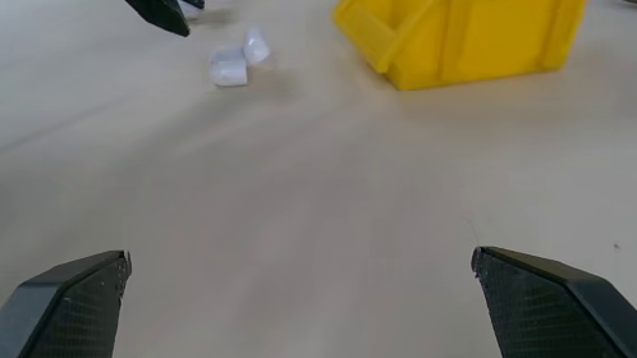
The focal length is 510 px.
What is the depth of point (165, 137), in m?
0.361
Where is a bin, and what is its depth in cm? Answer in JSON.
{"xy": [466, 8], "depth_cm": 35.7}
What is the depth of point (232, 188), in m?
0.309
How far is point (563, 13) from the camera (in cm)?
37.8
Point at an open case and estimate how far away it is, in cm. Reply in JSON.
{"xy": [237, 59], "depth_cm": 42.4}
